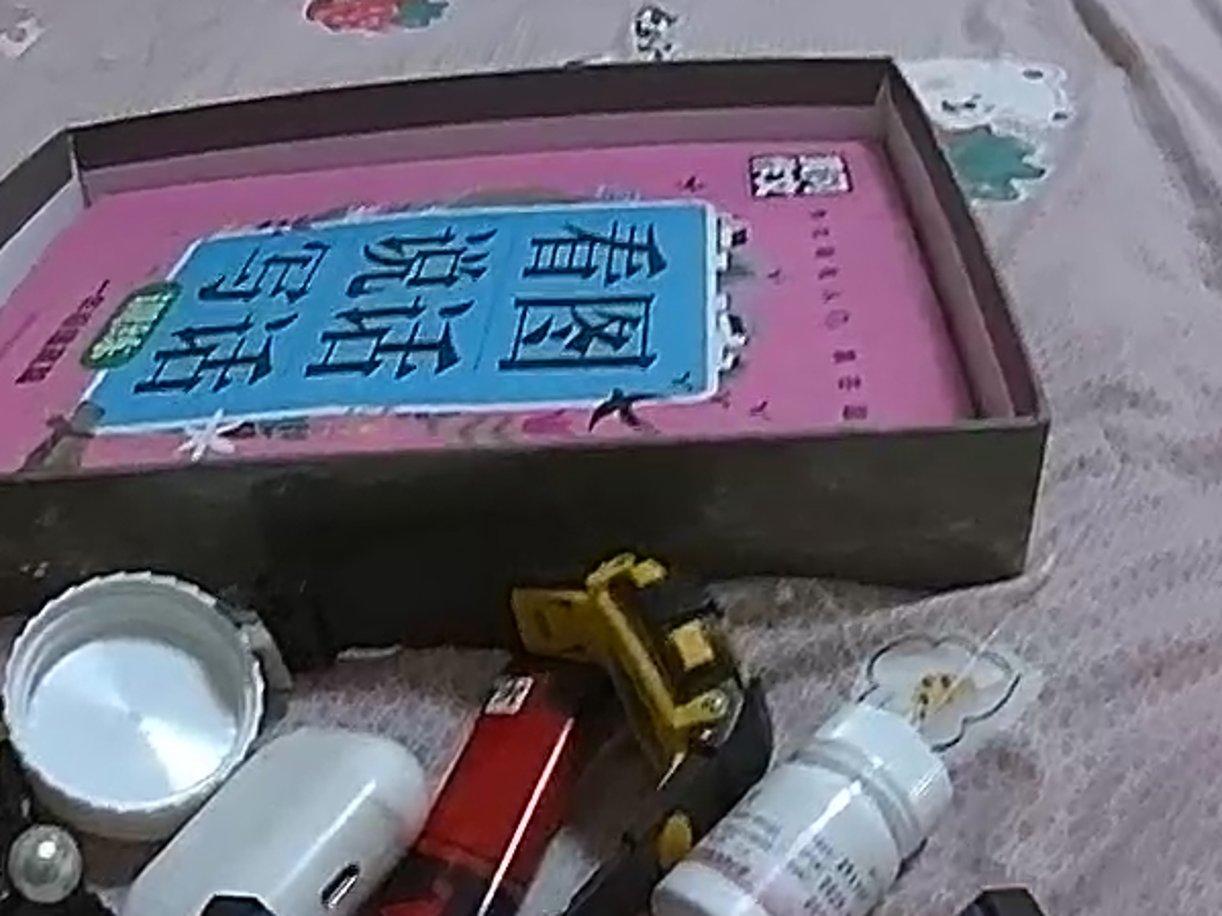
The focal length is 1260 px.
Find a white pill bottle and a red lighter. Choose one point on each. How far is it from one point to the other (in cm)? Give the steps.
White pill bottle: pixel (827, 835), depth: about 18.4 cm
Red lighter: pixel (441, 908), depth: about 19.8 cm
Offset across the image: about 6.2 cm
Depth offset = 19.8 - 18.4 = 1.4 cm
Straight-line distance = sqrt(offset across the image^2 + depth offset^2) = sqrt(6.2^2 + 1.4^2) = 6.4 cm
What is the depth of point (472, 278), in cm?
34.3
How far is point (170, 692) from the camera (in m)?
0.230
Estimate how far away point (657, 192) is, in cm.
38.1
